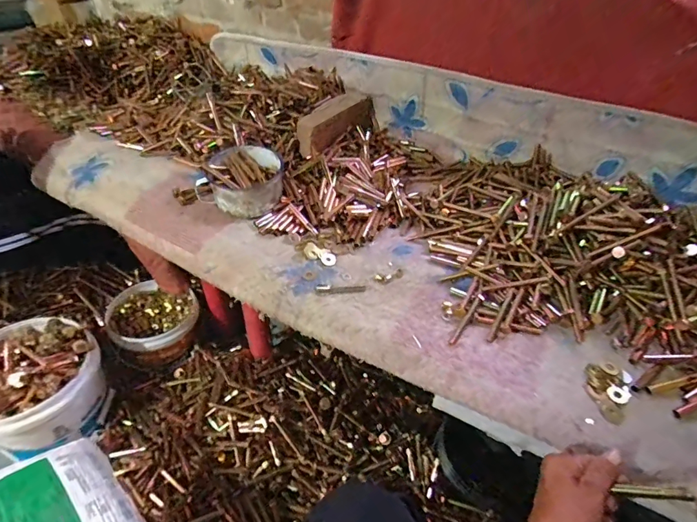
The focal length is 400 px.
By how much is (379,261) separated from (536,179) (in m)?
0.438

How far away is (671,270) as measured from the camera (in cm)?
62.2

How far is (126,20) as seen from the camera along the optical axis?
1457mm

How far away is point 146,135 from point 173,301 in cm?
45.9

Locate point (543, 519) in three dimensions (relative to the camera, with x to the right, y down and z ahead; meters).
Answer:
(0.182, 0.241, 0.373)

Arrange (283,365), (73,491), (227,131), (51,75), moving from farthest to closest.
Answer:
(51,75)
(283,365)
(227,131)
(73,491)

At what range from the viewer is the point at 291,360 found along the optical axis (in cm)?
104.3

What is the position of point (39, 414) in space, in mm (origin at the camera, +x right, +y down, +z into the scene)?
(-601, 299, 779)

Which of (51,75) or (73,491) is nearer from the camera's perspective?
(73,491)

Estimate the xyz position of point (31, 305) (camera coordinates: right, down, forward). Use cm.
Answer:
(-87.4, 12.2, 110.8)

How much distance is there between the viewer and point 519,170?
0.916m

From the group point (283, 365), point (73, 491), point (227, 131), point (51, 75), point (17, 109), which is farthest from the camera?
point (51, 75)

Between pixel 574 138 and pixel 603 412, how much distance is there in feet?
2.003

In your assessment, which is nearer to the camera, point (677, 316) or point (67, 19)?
point (677, 316)

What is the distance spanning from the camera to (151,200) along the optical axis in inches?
33.27

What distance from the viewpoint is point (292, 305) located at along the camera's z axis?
0.669 metres

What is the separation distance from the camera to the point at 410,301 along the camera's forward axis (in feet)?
2.183

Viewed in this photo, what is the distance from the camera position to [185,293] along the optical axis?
1.110 m

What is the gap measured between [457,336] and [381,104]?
2.408 ft

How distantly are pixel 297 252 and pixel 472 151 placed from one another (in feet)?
1.900

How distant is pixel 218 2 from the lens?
125.2 cm

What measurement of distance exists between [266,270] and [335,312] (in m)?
0.159
